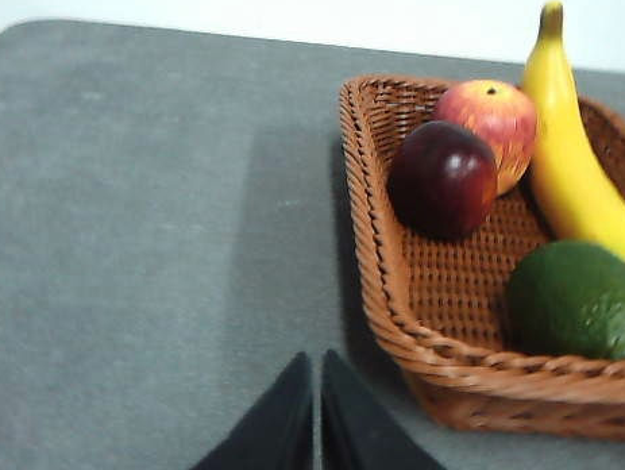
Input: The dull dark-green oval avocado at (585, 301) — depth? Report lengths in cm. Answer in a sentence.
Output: The range from the camera to the dull dark-green oval avocado at (585, 301) is 24.6 centimeters.
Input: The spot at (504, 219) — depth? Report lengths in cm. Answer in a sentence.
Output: From where the picture was taken, the spot at (504, 219) is about 39.1 centimeters away.
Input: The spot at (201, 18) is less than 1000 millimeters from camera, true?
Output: Yes.
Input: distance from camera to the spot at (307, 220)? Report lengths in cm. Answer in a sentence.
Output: From the viewpoint of this photo, the spot at (307, 220) is 38.3 centimeters away.
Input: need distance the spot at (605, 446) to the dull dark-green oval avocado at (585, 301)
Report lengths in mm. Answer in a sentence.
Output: From the spot at (605, 446) to the dull dark-green oval avocado at (585, 301) it is 68 millimeters.
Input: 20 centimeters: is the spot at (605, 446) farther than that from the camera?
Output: Yes.
